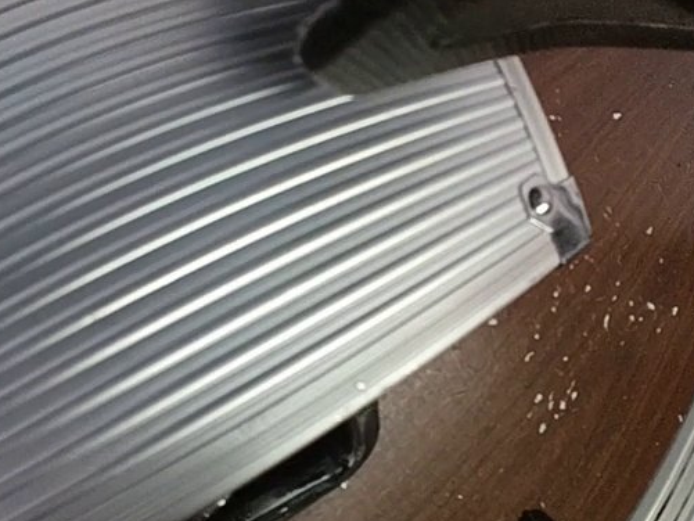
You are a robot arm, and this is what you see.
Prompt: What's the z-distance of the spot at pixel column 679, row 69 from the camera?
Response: The spot at pixel column 679, row 69 sits about 27.5 cm away.

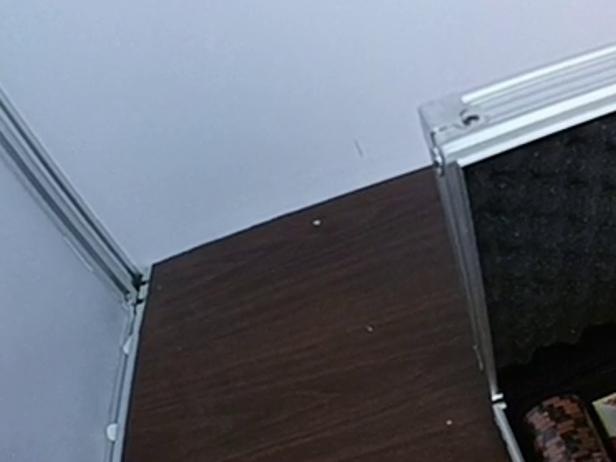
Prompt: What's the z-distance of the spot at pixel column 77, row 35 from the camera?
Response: The spot at pixel column 77, row 35 sits about 47.7 cm away.

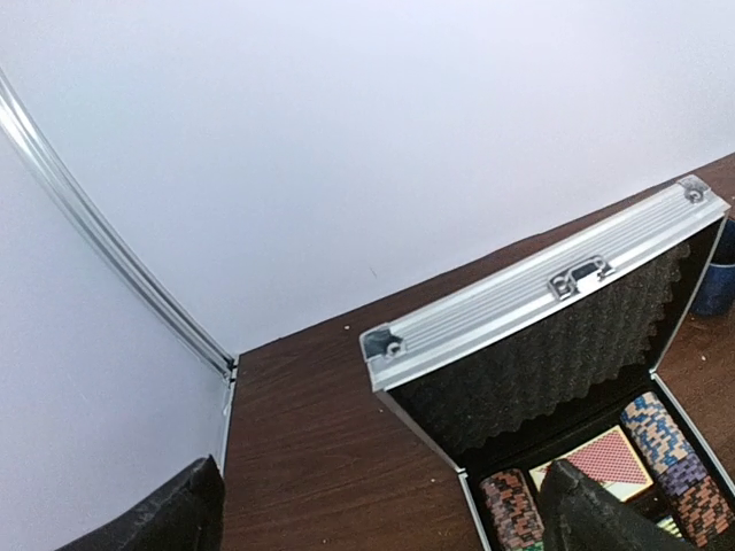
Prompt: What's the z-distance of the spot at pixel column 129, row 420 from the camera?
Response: The spot at pixel column 129, row 420 sits about 40.0 cm away.

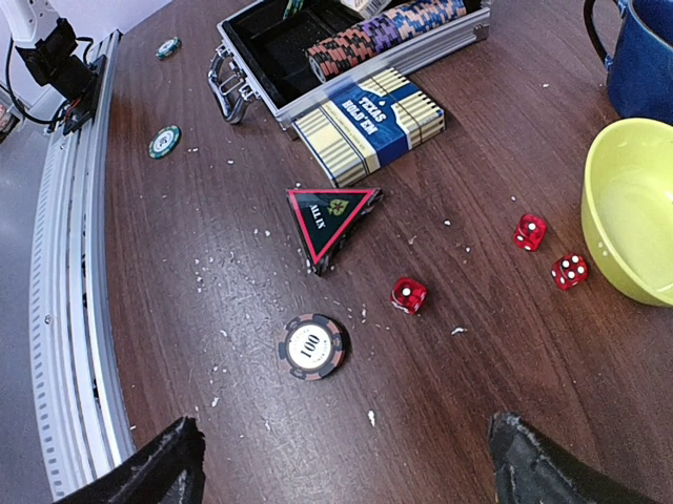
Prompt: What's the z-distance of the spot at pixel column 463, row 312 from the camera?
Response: The spot at pixel column 463, row 312 sits about 19.3 cm away.

